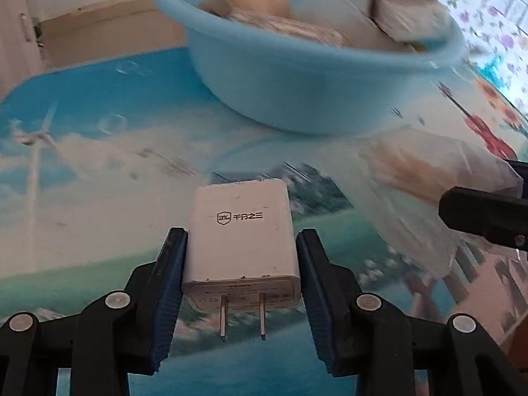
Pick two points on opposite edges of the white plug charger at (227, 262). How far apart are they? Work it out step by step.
Actual span ≈ 3.6 cm
Edge pixels: (185, 266), (296, 256)
Span in pixels = √((296 - 185)² + (266 - 256)²) = 111 px
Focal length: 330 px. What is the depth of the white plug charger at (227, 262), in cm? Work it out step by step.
Depth = focal length × actual span / span in pixels = 330 × 3.6 / 111 = 10.7 cm
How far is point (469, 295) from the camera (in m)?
0.15
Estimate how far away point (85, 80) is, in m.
0.27
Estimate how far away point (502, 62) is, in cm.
109.4
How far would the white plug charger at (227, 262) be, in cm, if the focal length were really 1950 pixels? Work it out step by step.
Depth = focal length × actual span / span in pixels = 1950 × 3.6 / 111 = 63.2 cm
